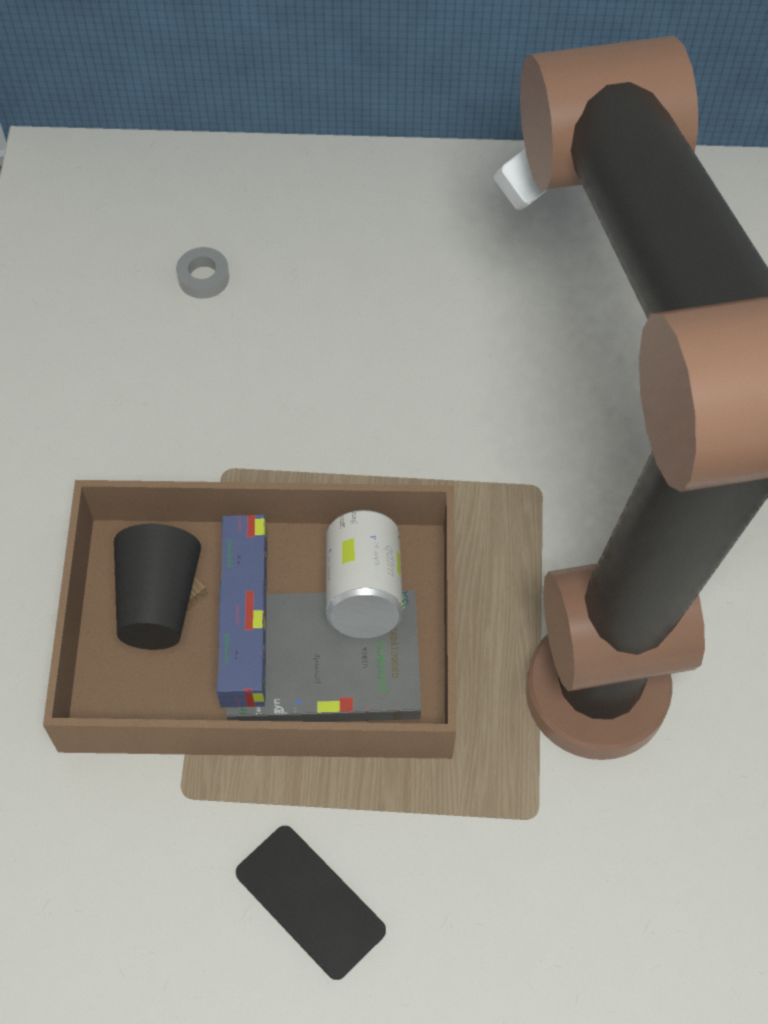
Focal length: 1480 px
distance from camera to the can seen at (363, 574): 1.42 m
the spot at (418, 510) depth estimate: 1.52 m
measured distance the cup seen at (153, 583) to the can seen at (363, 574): 0.20 m
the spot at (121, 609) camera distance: 1.40 m
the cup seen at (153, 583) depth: 1.40 m
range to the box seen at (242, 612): 1.43 m
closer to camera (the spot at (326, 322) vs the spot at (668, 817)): The spot at (668, 817)
